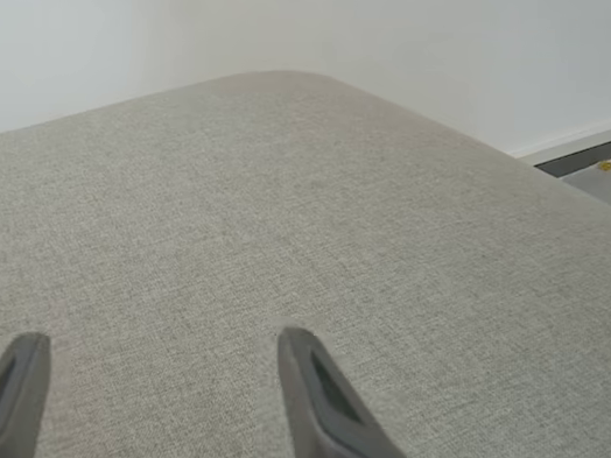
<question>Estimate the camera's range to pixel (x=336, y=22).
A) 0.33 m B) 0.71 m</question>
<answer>B</answer>
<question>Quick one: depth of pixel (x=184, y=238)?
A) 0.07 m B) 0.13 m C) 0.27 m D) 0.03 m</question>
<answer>C</answer>
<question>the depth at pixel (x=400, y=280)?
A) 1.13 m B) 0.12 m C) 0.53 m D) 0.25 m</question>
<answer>D</answer>
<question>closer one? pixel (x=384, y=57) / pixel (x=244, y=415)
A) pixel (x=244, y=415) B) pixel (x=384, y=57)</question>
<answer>A</answer>
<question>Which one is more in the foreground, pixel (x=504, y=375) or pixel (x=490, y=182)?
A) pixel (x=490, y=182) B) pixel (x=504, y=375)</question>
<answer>B</answer>
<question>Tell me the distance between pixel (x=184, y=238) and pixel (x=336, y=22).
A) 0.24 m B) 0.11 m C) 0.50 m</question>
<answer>C</answer>
